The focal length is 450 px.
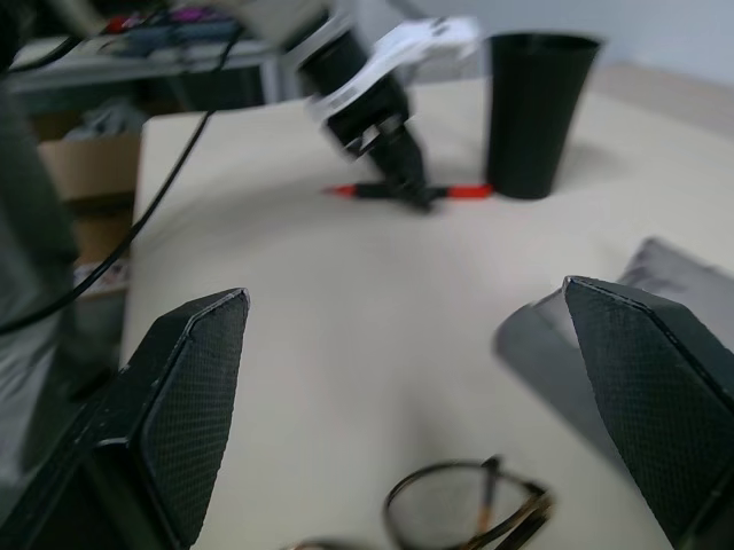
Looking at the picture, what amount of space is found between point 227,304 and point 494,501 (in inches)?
5.89

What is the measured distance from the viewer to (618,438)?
0.080 m

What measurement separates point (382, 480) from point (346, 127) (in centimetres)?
23.1

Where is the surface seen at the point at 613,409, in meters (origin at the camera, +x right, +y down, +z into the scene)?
(0.046, 0.025, 0.082)

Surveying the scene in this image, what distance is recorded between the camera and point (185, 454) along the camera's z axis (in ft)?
0.214

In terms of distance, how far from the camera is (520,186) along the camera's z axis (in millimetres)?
370

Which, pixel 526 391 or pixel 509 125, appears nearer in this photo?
pixel 526 391

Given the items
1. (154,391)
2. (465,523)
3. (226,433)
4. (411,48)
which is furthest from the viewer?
(411,48)

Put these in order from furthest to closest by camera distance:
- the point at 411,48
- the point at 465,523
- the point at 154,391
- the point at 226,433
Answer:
the point at 411,48, the point at 465,523, the point at 226,433, the point at 154,391

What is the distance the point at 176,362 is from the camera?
6.5 cm

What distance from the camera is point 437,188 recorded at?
0.376 metres

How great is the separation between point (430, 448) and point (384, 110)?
0.224m

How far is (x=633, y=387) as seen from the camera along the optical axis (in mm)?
76

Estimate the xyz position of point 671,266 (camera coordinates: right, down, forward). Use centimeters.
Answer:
(16.2, -0.4, 23.4)

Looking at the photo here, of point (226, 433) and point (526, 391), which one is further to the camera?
point (526, 391)

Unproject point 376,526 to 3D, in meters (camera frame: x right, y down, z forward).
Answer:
(0.006, 0.100, 0.177)

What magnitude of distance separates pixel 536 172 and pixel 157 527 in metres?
0.365

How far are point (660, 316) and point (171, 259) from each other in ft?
1.037

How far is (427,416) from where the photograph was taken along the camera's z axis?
21.6 cm

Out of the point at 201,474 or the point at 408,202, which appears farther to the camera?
the point at 408,202

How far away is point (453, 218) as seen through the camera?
36.5 centimetres

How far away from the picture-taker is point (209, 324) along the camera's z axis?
78mm
